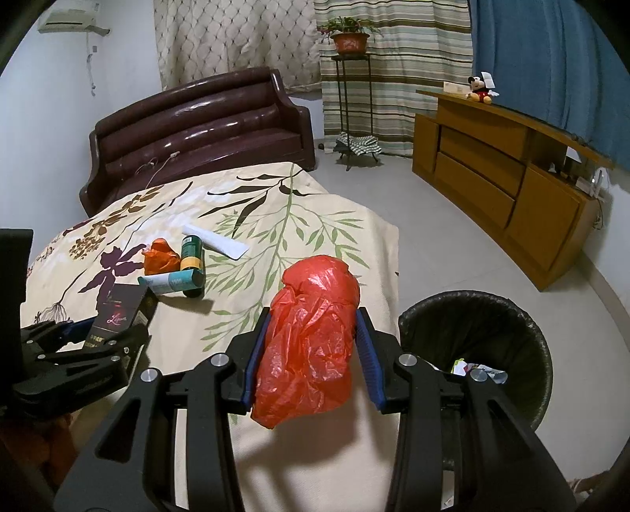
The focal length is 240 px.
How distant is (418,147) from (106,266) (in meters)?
1.858

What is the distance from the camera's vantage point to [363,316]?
0.108 m

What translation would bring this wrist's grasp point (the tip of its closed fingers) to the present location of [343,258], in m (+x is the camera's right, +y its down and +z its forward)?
(0.024, -0.033, 0.086)

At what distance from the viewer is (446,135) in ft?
3.959

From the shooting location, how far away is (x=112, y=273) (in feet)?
0.768

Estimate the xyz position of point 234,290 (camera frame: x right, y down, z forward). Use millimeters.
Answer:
(-70, 32, 203)

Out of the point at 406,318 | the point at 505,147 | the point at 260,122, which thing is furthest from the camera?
the point at 260,122

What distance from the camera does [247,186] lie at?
400 mm

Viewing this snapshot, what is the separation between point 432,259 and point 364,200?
2.060ft

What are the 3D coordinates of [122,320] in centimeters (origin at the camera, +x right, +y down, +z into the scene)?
(-16.3, 5.6, 15.2)

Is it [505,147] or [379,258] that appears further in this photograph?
[505,147]

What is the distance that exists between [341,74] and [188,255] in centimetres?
209.9

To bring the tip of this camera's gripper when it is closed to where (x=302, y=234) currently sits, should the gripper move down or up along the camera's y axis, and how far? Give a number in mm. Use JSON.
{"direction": "up", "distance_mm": 57}

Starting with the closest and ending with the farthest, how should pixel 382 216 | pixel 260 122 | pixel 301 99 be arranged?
1. pixel 382 216
2. pixel 260 122
3. pixel 301 99

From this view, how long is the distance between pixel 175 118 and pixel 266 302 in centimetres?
220.2

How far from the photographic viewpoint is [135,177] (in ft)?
4.747

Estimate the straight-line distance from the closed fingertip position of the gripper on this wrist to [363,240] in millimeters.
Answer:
128

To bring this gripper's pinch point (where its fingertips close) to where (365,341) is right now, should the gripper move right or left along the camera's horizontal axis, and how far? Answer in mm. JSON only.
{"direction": "right", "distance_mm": 19}

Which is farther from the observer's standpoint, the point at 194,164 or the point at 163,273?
the point at 194,164

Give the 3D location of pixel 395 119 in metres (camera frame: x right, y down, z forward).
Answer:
(0.705, -1.176, 1.809)

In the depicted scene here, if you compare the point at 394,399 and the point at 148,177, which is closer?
the point at 394,399

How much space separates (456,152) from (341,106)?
1122 mm

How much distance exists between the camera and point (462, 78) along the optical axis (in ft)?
4.216

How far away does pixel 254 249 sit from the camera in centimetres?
24.2

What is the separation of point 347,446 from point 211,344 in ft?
0.392

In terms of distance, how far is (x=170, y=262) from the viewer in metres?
0.207

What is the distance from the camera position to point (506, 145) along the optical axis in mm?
767
